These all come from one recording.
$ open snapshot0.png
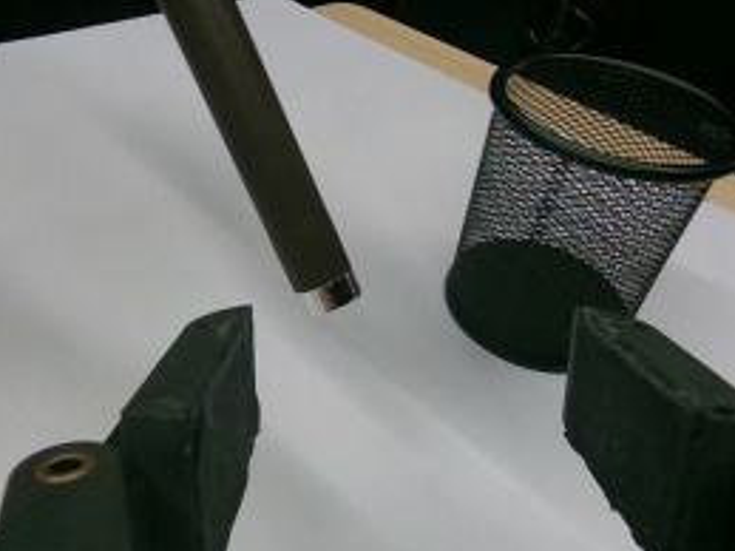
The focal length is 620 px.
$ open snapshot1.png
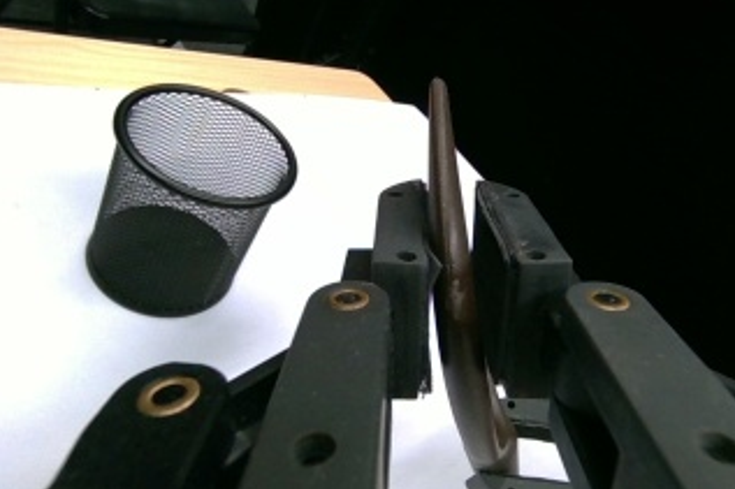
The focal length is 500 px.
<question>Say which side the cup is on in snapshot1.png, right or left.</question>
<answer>Left</answer>
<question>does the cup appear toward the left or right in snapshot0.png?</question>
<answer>Right</answer>
